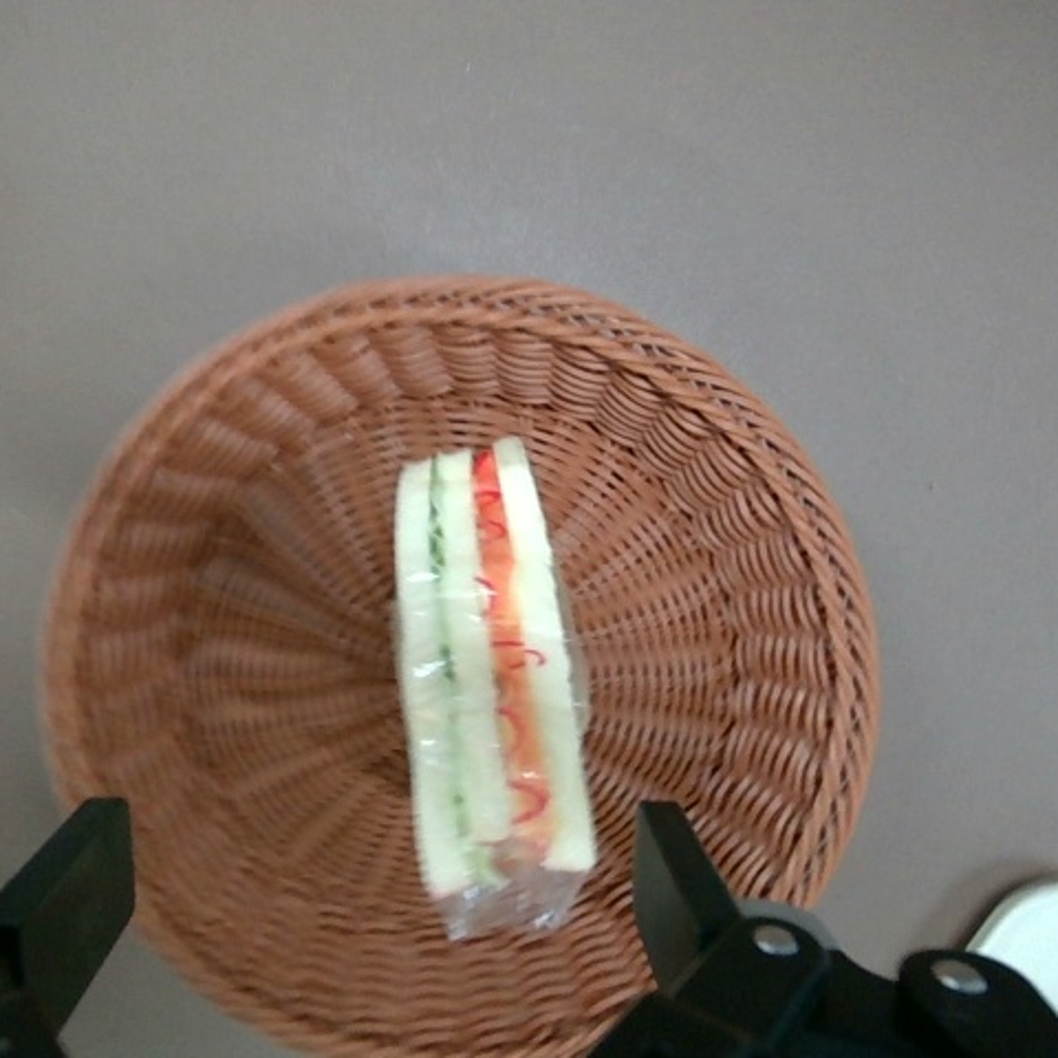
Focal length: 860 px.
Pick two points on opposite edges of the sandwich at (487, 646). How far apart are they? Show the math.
Real span ≈ 15.5 cm
Opposite edges: (467, 450), (518, 928)
Span in pixels = √((518 − 467)² + (928 − 450)²) = 481 px
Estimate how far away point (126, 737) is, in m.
0.33
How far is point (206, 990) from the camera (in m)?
0.31
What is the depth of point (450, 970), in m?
0.34
